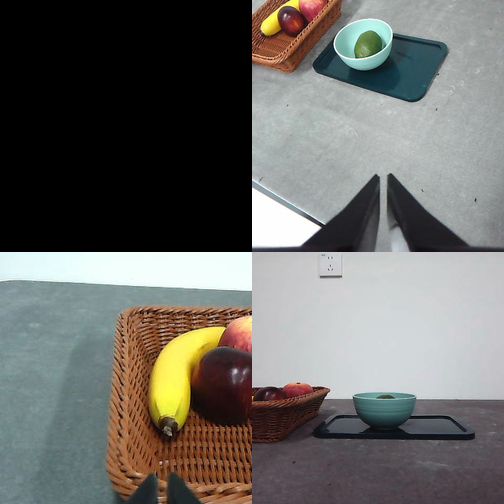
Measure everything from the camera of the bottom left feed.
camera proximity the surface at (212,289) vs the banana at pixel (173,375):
banana at pixel (173,375)
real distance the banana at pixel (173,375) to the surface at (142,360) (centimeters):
6.6
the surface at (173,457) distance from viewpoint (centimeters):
28.5
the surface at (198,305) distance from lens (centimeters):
63.0
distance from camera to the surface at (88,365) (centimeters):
43.8
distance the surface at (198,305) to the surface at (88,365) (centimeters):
27.8
